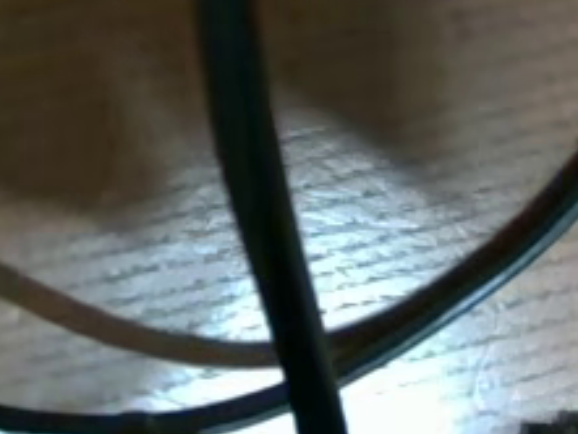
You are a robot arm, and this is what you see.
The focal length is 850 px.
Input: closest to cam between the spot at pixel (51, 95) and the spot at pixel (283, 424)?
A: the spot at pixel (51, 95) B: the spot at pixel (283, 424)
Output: A
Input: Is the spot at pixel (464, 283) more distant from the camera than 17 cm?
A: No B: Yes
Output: A
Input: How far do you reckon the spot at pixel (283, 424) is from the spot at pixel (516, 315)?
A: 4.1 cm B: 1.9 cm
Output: A
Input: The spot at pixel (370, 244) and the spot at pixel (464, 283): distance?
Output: 1.6 cm
